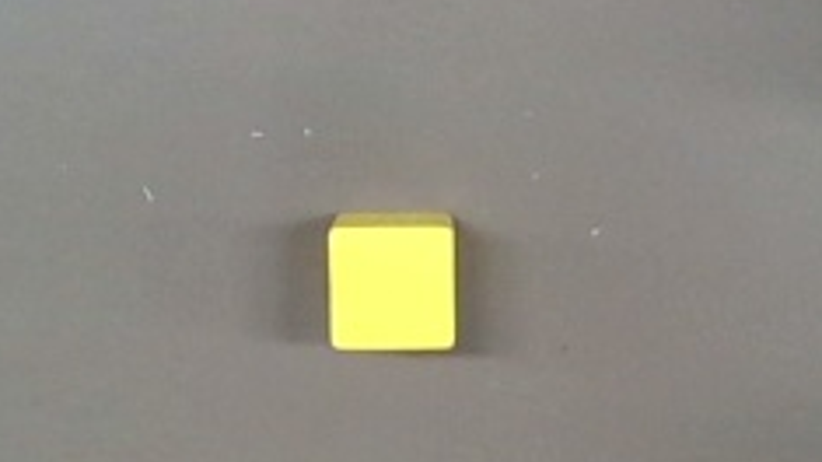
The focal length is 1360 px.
Jaw opening for the yellow block @ 390,257? 0.049m
From the camera, how far is the yellow block @ 390,257? 0.541m
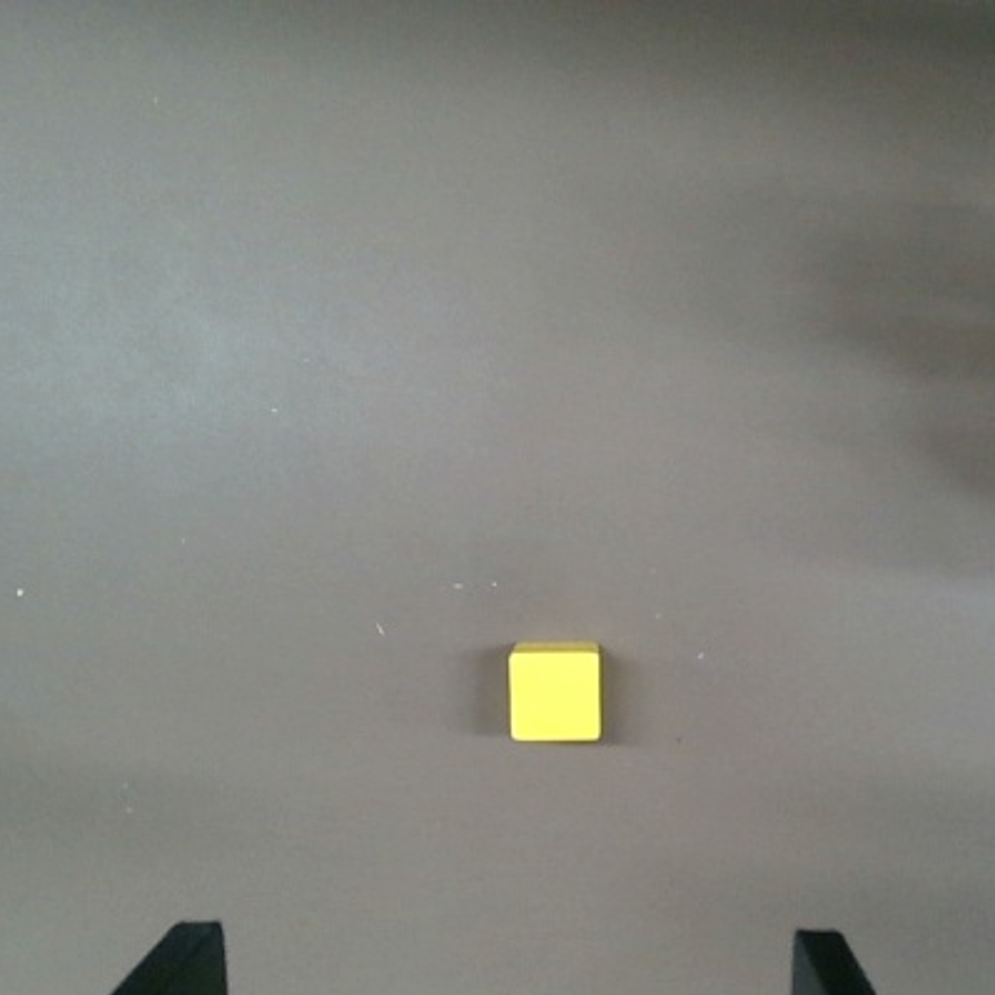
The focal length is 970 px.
From the camera, how far is the yellow block @ 557,696? 0.538m
